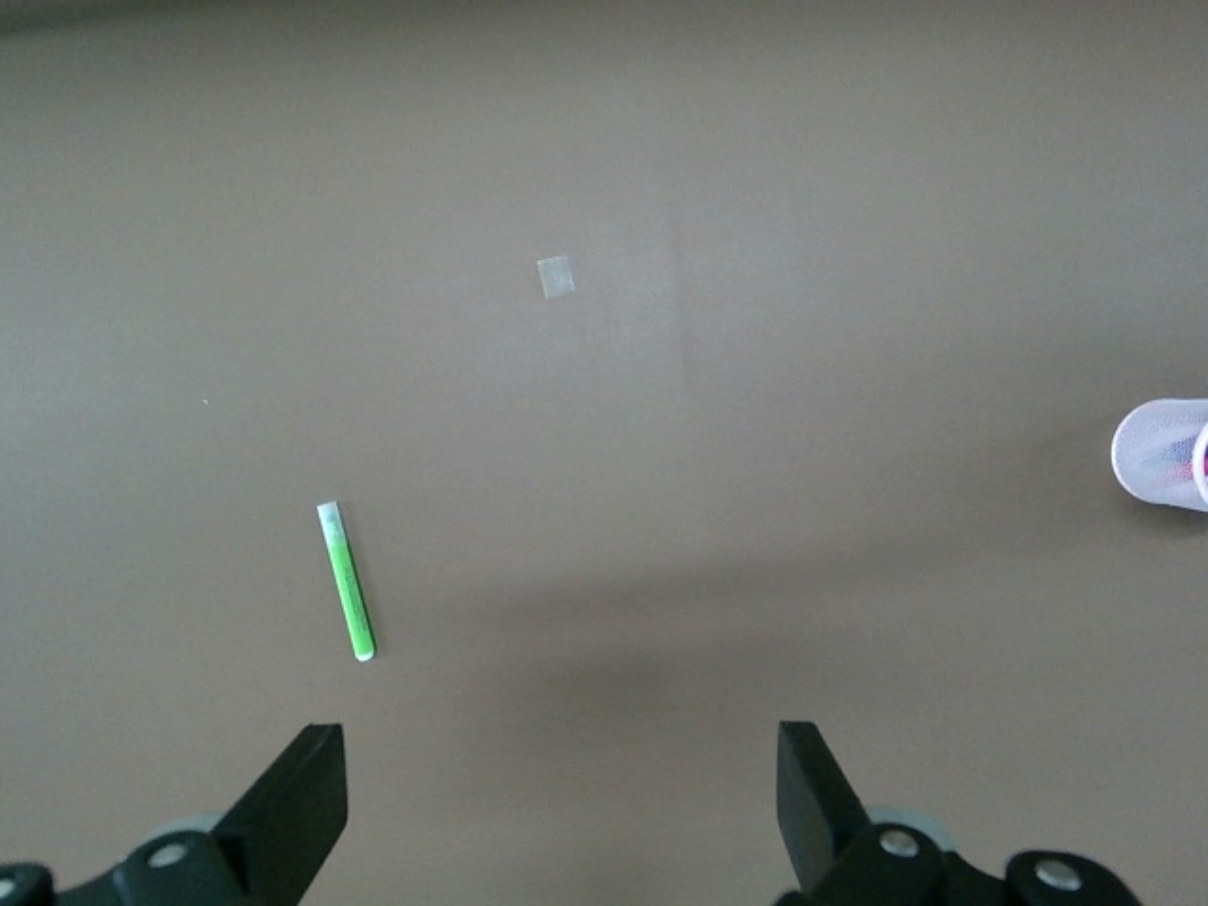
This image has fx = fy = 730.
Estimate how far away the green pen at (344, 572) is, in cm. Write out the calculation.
Physical size ≈ 13.2 cm
Endpoints: (327, 503), (367, 660)
Size in pixels = √((367 - 327)² + (660 - 503)²) = 162 px
Depth = focal length · physical size / size in pixels = 730 · 13.2 / 162 = 59.5 cm
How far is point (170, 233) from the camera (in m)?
0.580
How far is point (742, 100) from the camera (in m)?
0.550
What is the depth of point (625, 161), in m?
0.558
